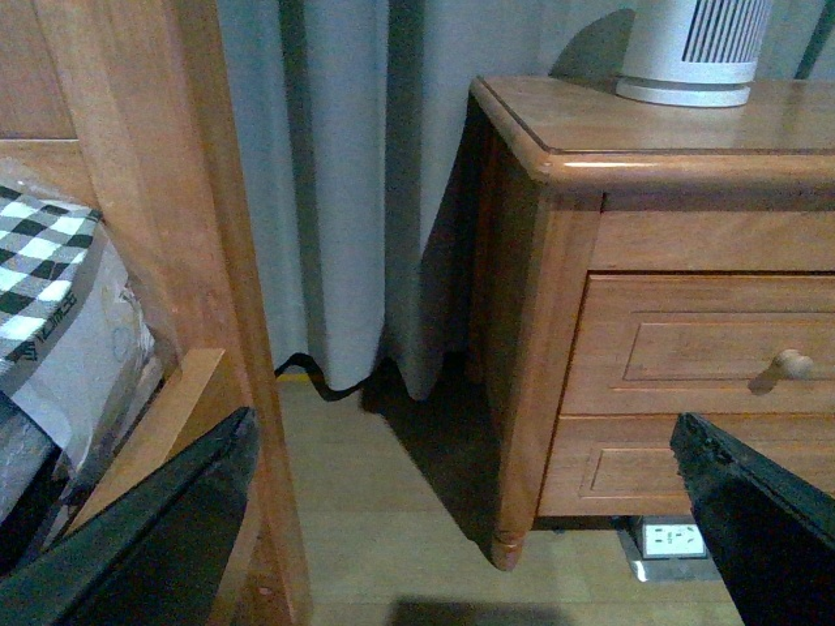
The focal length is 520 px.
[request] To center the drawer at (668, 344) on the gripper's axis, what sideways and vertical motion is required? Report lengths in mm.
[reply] It's 202 mm right and 166 mm down.
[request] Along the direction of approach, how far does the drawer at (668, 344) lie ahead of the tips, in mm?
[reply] Still 288 mm.
